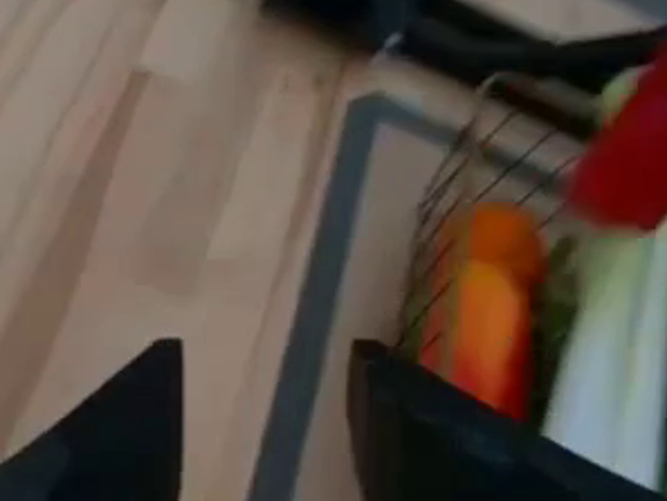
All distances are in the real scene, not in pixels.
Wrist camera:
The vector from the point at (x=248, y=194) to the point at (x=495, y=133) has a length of 22 cm.
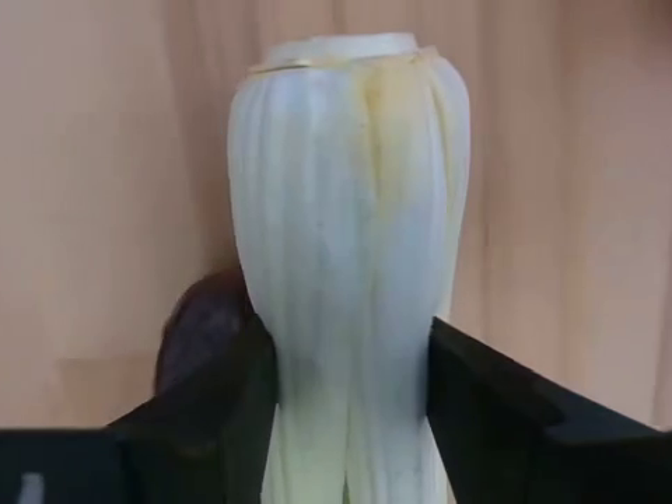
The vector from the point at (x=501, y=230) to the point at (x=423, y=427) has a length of 7 cm.
